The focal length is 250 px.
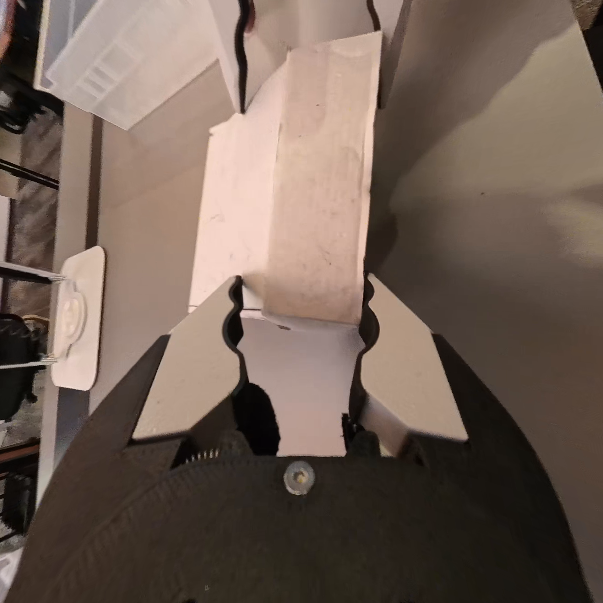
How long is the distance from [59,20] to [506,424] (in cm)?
63.4

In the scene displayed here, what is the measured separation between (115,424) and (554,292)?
201 millimetres

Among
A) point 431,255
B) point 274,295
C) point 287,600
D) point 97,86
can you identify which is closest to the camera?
point 287,600

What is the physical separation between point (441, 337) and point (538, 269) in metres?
0.104

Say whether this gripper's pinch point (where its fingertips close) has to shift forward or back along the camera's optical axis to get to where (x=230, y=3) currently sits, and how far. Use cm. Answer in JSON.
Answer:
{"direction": "back", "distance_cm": 2.1}

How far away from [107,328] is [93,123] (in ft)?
1.336

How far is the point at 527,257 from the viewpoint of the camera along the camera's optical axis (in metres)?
0.145

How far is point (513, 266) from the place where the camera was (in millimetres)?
147

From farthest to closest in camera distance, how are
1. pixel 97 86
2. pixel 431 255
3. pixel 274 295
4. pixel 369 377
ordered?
pixel 97 86, pixel 431 255, pixel 274 295, pixel 369 377

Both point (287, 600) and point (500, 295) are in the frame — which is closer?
point (287, 600)

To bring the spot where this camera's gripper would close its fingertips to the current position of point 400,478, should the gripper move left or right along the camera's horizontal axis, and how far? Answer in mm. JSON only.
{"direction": "right", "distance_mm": 19}

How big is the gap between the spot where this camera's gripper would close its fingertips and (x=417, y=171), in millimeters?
116

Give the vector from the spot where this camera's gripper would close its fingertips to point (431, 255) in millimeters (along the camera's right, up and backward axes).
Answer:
(87, 15, -18)

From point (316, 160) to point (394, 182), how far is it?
83 mm

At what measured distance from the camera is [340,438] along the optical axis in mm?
187

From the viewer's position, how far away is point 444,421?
2.47 inches

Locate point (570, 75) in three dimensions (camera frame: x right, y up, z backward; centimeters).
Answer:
(15.2, 12.8, -14.3)

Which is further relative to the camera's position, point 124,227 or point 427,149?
point 124,227

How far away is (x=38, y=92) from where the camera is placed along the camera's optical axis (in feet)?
5.501

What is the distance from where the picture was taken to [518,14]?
0.159 meters

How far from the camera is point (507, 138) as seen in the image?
155mm

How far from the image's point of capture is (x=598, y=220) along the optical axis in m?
0.132

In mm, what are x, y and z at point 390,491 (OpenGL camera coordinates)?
(17, -35, -47)

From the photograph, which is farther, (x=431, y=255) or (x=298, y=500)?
(x=431, y=255)

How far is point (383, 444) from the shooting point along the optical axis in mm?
68

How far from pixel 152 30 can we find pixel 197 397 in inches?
15.64

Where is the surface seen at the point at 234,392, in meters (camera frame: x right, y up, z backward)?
(-0.019, -0.025, -0.070)
